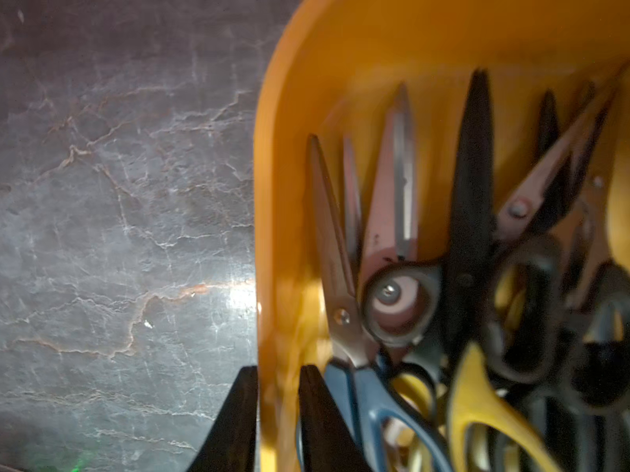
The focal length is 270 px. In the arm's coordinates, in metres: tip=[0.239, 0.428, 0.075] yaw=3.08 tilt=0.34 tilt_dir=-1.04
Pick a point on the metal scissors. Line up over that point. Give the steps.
Metal scissors: at (367, 400)
Going straight down, the gripper lands at: (277, 384)
Error right in the image ≈ 0.036 m
Error up in the image ≈ -0.021 m
Image right, in the arm's axes = (cos(yaw), sin(yaw)) = (cos(3.08), sin(3.08)) = (-0.998, 0.062)
Image up, in the arm's axes = (-sin(yaw), cos(yaw)) = (-0.062, -0.998)
Move = error right * image right + error up * image up = 0.036 * (-0.998, 0.062) + (-0.021) * (-0.062, -0.998) = (-0.035, 0.023) m
New position = tip + move = (0.239, 0.428) + (-0.035, 0.023) = (0.204, 0.451) m
Length of the move = sqrt((-0.035)^2 + 0.023^2) = 0.042 m
Lined up already (within 0.02 m)? 0.042 >= 0.02, so no
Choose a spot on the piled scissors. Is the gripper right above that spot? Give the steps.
Piled scissors: at (436, 367)
Going straight down, the gripper lands at: (277, 384)
Error right in the image ≈ 0.066 m
Error up in the image ≈ -0.010 m (measured parallel to the ground, though from here the point appears above the landing spot)
Image right, in the arm's axes = (cos(yaw), sin(yaw)) = (cos(3.08), sin(3.08)) = (-0.998, 0.062)
Image up, in the arm's axes = (-sin(yaw), cos(yaw)) = (-0.062, -0.998)
Move = error right * image right + error up * image up = 0.066 * (-0.998, 0.062) + (-0.010) * (-0.062, -0.998) = (-0.065, 0.014) m
New position = tip + move = (0.239, 0.428) + (-0.065, 0.014) = (0.174, 0.442) m
Length of the move = sqrt((-0.065)^2 + 0.014^2) = 0.066 m
Lined up (within 0.02 m)? 0.066 >= 0.02, so no
